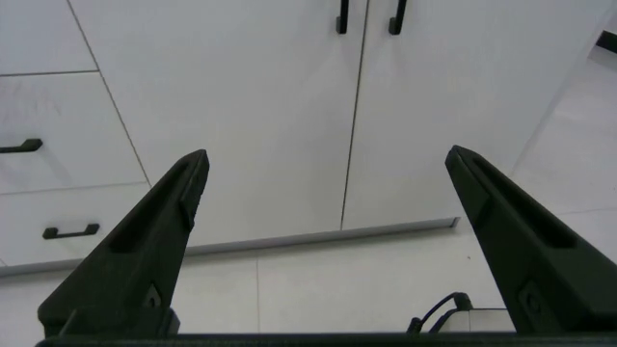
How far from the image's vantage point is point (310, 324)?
27.81 inches

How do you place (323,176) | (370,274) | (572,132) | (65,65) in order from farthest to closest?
(572,132) > (370,274) > (323,176) > (65,65)

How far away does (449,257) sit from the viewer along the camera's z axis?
832mm

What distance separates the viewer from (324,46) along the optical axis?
1.563ft

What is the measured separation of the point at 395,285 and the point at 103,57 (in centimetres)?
74.2

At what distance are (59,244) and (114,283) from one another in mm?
793

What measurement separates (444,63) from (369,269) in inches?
20.41

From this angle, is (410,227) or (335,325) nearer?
(335,325)

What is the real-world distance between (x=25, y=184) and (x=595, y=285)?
762 millimetres

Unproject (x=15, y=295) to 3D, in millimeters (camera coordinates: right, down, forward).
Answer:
(-694, 279, 754)

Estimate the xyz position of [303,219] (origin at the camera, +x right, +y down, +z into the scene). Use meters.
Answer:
(-0.010, 0.093, 0.717)

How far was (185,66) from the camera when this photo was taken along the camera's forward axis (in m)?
0.465

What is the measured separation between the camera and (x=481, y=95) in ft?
1.820

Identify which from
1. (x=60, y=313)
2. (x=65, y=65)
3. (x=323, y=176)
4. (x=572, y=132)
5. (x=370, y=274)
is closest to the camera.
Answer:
(x=60, y=313)

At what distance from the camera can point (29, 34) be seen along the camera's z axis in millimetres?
418

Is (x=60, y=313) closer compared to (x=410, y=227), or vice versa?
(x=60, y=313)

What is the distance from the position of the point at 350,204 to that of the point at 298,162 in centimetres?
16.5

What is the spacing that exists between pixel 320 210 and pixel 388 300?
27.2 centimetres

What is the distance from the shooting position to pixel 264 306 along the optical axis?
73.4 cm

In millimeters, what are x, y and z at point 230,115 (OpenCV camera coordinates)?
(-127, -104, 523)

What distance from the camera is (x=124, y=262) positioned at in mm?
76

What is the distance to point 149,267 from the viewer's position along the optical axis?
0.079 metres

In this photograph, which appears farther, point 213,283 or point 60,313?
point 213,283
